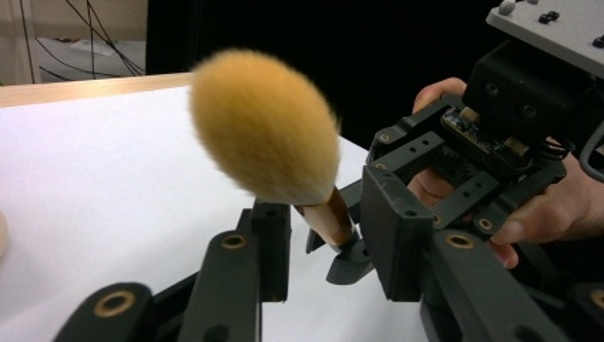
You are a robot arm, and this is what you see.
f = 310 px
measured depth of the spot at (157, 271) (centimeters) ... 23.7
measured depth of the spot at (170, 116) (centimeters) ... 43.9
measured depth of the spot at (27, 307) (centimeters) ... 18.9
